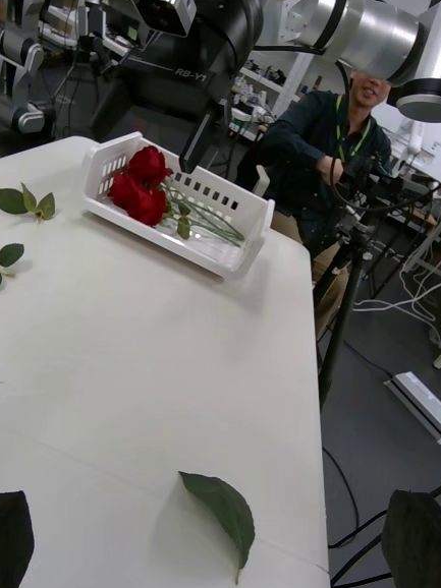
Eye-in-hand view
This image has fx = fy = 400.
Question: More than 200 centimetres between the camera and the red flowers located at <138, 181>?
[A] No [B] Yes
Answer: A

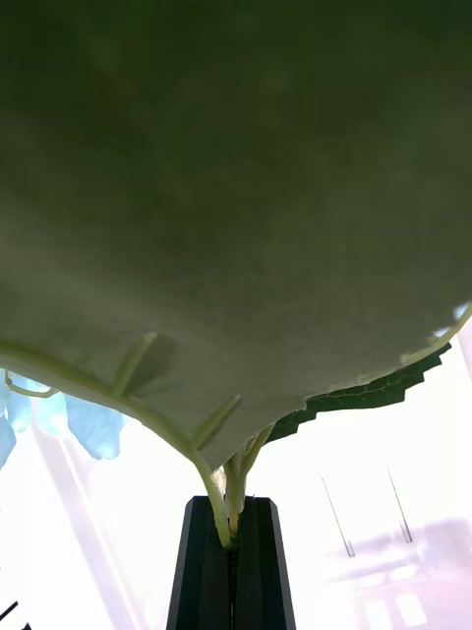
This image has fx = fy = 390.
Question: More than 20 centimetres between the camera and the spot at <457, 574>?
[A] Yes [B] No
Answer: A

